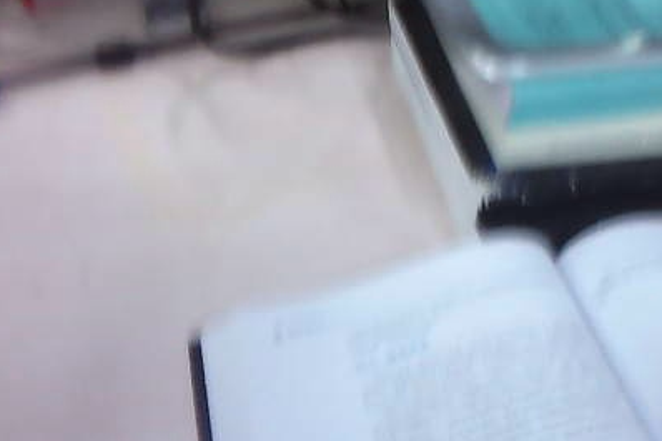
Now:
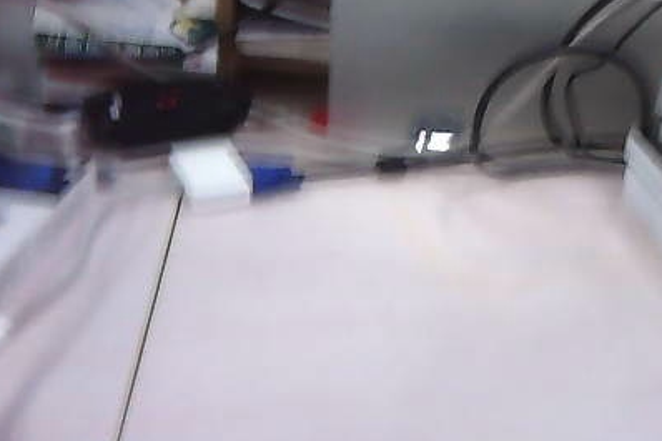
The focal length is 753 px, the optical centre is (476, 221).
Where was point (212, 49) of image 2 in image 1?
out of view
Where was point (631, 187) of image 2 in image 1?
[395, 59]
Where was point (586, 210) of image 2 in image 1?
[344, 93]
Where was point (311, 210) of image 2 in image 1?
[11, 129]
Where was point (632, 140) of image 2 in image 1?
[392, 9]
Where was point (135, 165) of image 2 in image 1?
out of view
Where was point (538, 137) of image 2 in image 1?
[295, 1]
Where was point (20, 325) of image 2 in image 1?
out of view
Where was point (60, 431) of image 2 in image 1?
out of view
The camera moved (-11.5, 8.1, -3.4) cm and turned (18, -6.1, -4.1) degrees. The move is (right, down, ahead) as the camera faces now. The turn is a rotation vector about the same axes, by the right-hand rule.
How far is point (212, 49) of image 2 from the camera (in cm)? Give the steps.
In image 1: out of view, so can't triangulate
Estimated depth: about 59.8 cm
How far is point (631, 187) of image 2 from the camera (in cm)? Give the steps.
In image 1: (395, 59)
Lens distortion: small
Without the rotation = (395, 59) rotated by (-18, 6.1, 4.1) degrees = (480, 296)
Disparity in x = 480 - 631 = -151 px
Pixels from centre = 480 - 476 = 4 px
Depth = (focal length * move right - pixels from centre * move ahead) / disparity = (753 * (-11.5) - 4 * (-3.4)) / (-151) = (-8659.5 - (-13.6)) / (-151) = -8645.9 / (-151) = 57.3 cm
